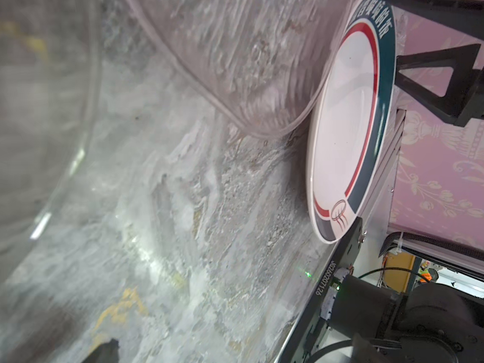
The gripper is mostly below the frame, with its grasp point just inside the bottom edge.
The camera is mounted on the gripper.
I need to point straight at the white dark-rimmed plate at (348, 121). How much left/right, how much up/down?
108mm to the right and 26mm up
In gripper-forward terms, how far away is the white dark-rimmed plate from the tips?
198mm
